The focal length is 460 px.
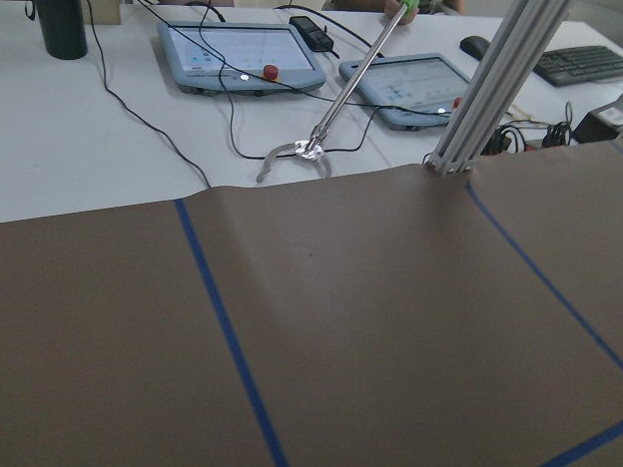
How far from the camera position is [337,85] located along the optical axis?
3.186 ft

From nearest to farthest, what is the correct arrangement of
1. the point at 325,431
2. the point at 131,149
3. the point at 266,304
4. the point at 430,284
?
the point at 325,431
the point at 266,304
the point at 430,284
the point at 131,149

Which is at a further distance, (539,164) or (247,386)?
(539,164)

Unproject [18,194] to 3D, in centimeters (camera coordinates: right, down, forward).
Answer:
(-39.4, -5.3, 62.1)

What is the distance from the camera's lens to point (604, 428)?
0.458 m

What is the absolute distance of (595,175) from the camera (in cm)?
77.2

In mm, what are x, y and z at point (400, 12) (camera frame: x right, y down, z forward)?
(208, -516, 1087)

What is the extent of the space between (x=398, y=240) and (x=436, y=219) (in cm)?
7.6

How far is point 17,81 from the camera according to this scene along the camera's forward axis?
0.766 m

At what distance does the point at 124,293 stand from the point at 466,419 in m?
0.345

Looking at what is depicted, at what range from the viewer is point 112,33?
3.018ft

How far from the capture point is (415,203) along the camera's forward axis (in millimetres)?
622

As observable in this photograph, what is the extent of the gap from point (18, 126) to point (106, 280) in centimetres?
41.2

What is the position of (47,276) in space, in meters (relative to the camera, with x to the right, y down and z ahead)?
(-0.250, 0.041, 0.437)

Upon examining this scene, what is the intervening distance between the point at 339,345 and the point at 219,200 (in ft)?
0.729

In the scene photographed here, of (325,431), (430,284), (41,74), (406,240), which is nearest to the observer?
(325,431)

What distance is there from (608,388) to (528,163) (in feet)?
1.248

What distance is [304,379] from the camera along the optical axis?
1.397 feet

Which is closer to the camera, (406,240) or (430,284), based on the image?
(430,284)

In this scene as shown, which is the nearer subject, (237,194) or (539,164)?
(237,194)

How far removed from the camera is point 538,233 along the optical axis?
2.089 feet

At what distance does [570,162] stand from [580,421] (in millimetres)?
476

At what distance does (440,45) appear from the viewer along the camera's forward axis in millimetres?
1226
